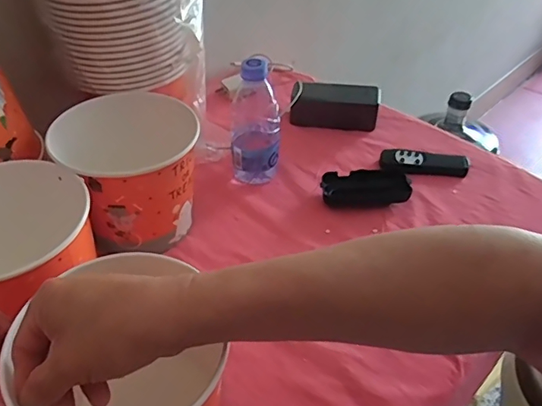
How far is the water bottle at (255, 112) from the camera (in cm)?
64.0
